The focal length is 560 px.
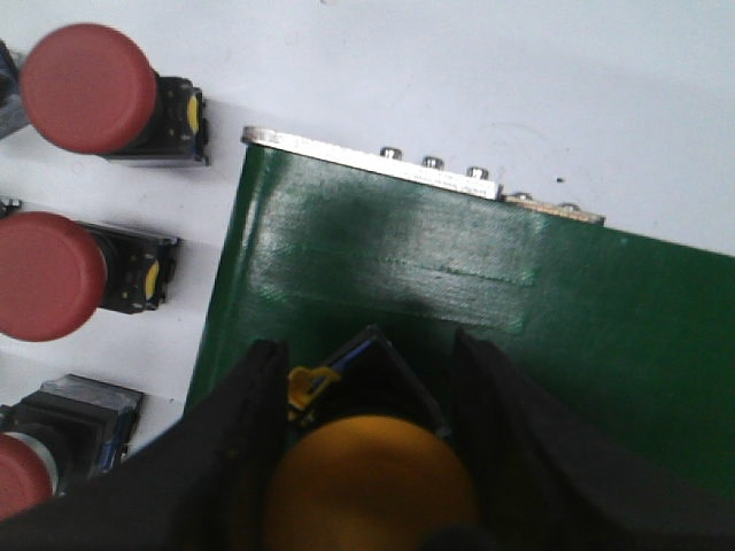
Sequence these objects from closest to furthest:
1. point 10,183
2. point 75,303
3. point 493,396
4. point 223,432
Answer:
point 223,432, point 493,396, point 75,303, point 10,183

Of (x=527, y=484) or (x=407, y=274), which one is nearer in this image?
(x=527, y=484)

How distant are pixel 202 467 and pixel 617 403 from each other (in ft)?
0.457

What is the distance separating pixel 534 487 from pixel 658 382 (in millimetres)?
111

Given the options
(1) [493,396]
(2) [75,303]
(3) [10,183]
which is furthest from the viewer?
(3) [10,183]

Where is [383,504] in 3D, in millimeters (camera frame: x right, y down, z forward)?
(2, 42, 94)

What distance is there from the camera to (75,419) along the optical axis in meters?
0.206

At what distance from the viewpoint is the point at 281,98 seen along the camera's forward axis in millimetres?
238

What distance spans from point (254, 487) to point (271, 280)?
8.2 centimetres

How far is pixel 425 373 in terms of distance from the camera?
17.0cm

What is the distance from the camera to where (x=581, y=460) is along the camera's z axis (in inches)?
2.98

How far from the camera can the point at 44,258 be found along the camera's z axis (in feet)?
0.532

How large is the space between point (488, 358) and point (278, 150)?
3.57 inches

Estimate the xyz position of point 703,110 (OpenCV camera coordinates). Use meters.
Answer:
(0.143, -0.059, 0.242)

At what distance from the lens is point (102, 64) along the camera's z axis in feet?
0.534

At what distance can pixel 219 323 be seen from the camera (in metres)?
0.170

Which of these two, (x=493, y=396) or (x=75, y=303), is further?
(x=75, y=303)

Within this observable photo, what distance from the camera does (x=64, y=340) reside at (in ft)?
0.784

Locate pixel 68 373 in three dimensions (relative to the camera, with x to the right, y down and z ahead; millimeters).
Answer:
(-127, 52, 240)

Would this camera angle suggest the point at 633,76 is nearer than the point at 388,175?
No

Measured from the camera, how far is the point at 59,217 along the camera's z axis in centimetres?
16.4

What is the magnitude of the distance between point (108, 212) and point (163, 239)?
0.034 metres
